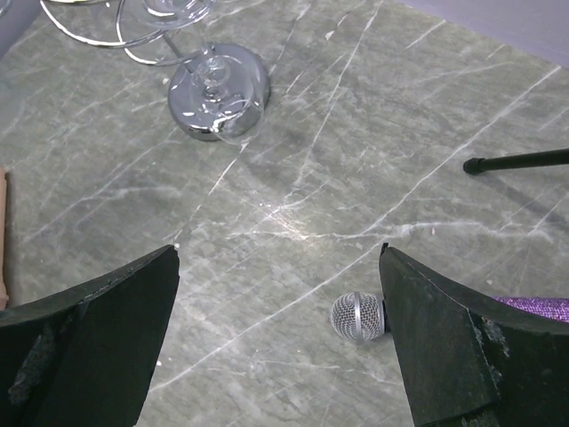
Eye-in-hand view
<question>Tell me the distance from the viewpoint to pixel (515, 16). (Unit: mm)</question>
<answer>431mm</answer>
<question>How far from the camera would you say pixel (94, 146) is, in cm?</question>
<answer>52.4cm</answer>
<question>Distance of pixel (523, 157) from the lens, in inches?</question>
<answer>12.5in</answer>
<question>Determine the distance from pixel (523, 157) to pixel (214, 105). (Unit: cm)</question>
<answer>36.8cm</answer>
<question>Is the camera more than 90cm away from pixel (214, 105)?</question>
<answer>nope</answer>
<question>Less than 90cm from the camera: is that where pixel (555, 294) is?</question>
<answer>yep</answer>
